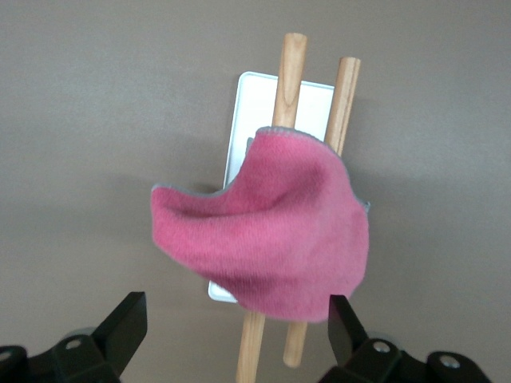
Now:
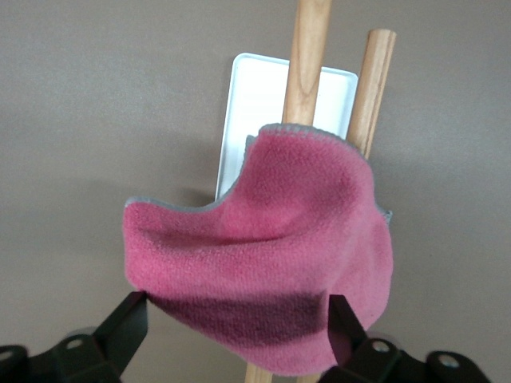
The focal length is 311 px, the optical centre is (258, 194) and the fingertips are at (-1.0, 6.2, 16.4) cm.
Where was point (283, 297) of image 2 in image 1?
[270, 252]
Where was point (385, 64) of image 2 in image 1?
[352, 83]
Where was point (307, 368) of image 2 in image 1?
[290, 313]
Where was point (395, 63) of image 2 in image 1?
[375, 79]
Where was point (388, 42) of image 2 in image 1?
[354, 67]
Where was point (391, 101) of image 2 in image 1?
[372, 111]
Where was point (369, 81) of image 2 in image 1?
[340, 95]
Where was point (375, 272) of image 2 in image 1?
[350, 247]
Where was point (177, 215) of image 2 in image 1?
[192, 198]
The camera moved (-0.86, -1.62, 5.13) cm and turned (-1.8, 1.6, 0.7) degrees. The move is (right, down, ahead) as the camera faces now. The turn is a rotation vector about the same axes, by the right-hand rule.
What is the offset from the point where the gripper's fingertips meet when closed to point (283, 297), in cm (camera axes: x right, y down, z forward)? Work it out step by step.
In image 1: (270, 252)
Lens distortion: small
Corrected for the turn = (270, 252) rotated by (1.8, -1.6, -0.7) degrees = (262, 242)
Shift in y = 242 - 297 = -55 px
Pixels from centre = 242 - 194 = 48 px
Depth = (focal length * move down - pixels from centre * move ahead) / shift = (311 * (-1.62) - 48 * 5.13) / (-55) = (-503.82 - 246.24) / (-55) = -750.06 / (-55) = 13.6 cm
Right of the camera = (x - centre x) * depth / focal length = (283 - 258) * 13.6 / 311 = 1.1 cm
Down from the camera = (y - centre y) * depth / focal length = (297 - 194) * 13.6 / 311 = 4.5 cm
From the fingertips = (right, down, depth) - fingertips = (1.1, 4.5, 13.6) - (-1.0, 6.2, 16.4) = (2.1, -1.7, -2.8) cm
Between the fingers? no
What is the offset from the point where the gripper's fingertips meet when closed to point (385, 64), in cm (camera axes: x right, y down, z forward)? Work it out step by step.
In image 1: (352, 83)
Lens distortion: small
Corrected for the turn = (352, 83) rotated by (1.8, -1.6, -0.7) degrees = (342, 72)
Shift in x = 342 - 385 = -43 px
Pixels from centre = 342 - 258 = 84 px
Depth = (focal length * move right - pixels from centre * move ahead) / shift = (311 * (-0.86) - 84 * 5.13) / (-43) = (-267.46 - 430.92) / (-43) = -698.38 / (-43) = 16.2 cm
Right of the camera: about 6.7 cm
Down from the camera: about -6.9 cm
From the fingertips = (right, down, depth) - fingertips = (6.7, -6.9, 16.2) - (-1.0, 6.2, 16.4) = (7.7, -13.1, -0.2) cm
Between the fingers? no
